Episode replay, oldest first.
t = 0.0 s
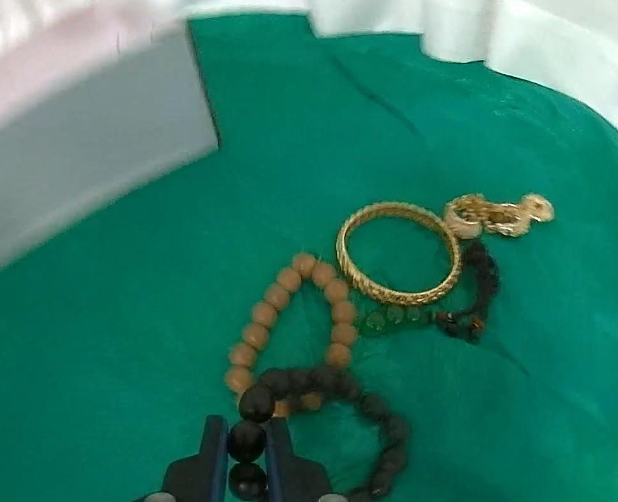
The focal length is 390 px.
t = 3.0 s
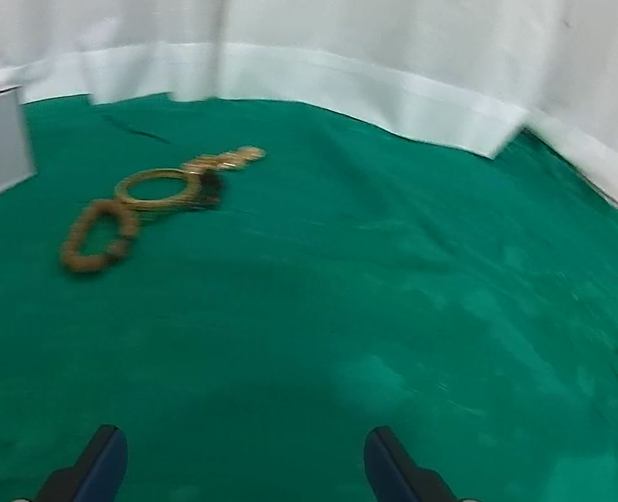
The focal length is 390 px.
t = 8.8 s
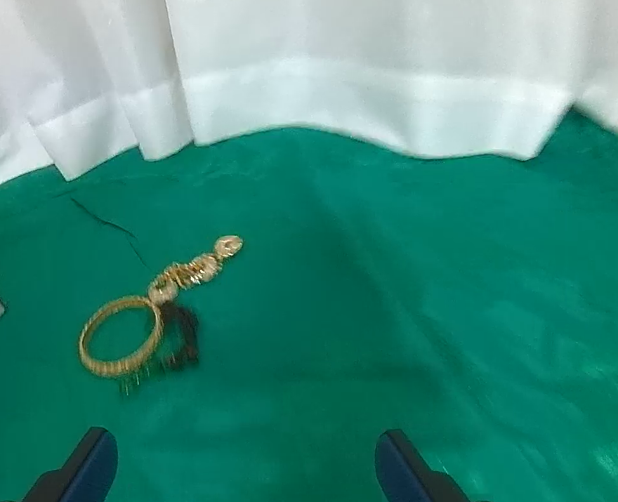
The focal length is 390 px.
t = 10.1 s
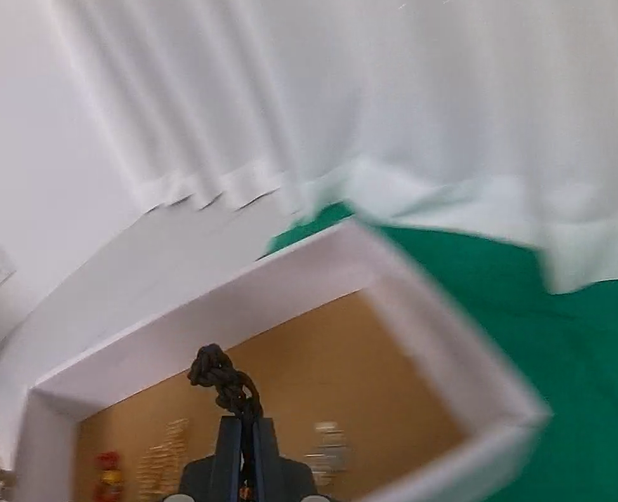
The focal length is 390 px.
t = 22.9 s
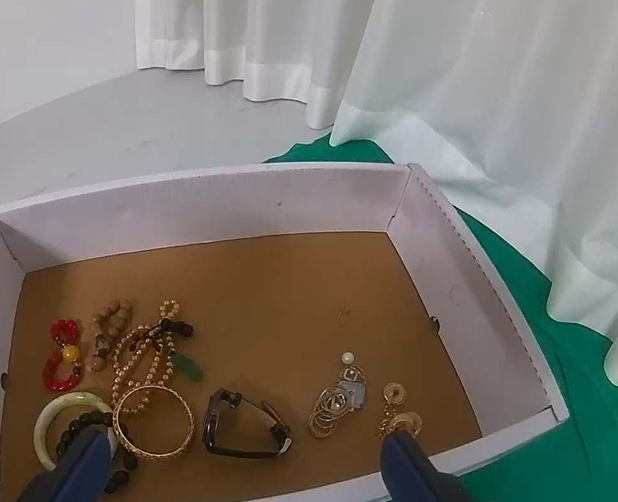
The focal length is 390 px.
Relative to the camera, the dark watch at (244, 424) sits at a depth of 29 cm.
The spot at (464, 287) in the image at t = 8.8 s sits 25 cm from the camera.
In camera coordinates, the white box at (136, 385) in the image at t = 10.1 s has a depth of 45 cm.
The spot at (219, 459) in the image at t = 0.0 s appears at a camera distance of 9 cm.
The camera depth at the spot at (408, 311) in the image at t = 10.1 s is 36 cm.
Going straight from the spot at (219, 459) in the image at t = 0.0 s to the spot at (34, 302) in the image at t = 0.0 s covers 19 cm.
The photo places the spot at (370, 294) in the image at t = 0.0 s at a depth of 19 cm.
